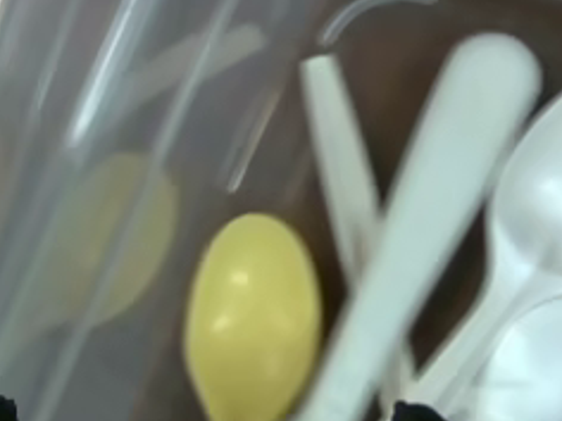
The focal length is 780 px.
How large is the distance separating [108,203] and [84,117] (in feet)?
0.083

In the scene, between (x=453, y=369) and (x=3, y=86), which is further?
(x=3, y=86)

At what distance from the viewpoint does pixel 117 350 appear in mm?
214

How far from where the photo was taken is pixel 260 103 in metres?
0.209

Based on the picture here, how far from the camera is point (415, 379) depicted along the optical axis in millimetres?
198

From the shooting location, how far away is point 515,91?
194 millimetres

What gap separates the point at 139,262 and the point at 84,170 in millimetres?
30

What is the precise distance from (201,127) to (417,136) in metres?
0.058

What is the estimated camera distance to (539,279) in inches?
7.46

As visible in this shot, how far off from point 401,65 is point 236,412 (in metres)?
0.098

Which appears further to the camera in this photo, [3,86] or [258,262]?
[3,86]

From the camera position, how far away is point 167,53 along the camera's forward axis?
211 mm

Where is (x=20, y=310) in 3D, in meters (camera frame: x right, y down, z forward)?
(-0.075, 0.028, 0.217)

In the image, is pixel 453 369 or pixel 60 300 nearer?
pixel 453 369

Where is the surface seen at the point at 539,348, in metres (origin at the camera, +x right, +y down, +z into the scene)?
(0.059, 0.032, 0.188)

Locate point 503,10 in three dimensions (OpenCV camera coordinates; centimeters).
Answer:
(5.7, -5.2, 20.1)

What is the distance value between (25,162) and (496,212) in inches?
5.03

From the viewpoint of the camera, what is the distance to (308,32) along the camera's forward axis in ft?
0.679

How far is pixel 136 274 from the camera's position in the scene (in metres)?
0.213

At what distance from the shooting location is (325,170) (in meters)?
0.204

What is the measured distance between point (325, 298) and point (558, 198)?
0.062 m
